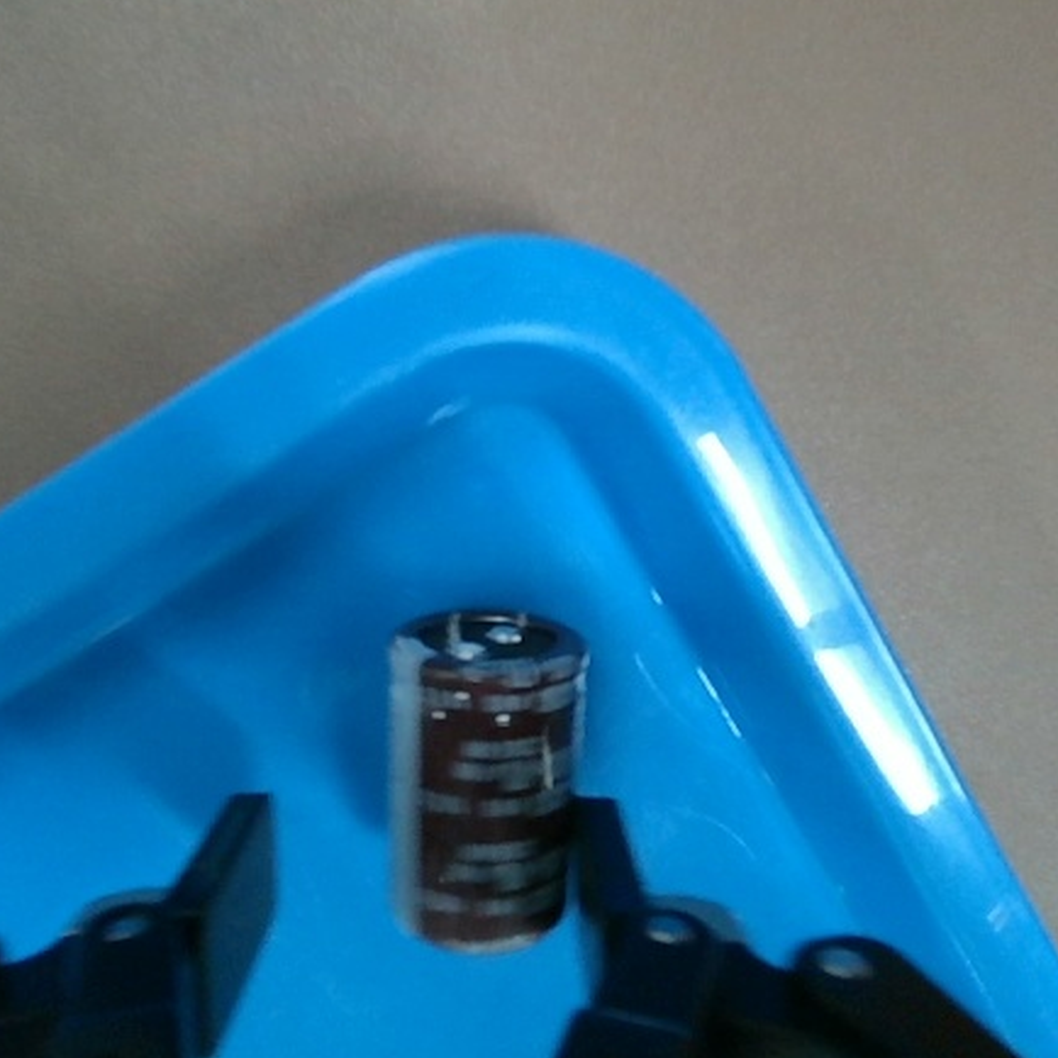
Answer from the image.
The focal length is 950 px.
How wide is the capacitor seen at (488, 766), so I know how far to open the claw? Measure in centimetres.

Approx. 2.7 cm

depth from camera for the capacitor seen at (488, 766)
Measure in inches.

Approx. 5.2 in

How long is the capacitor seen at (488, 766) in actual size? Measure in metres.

Approx. 0.050 m

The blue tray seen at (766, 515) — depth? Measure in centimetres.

Approx. 12.5 cm

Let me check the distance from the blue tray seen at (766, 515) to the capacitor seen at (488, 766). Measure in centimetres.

Approx. 5.1 cm

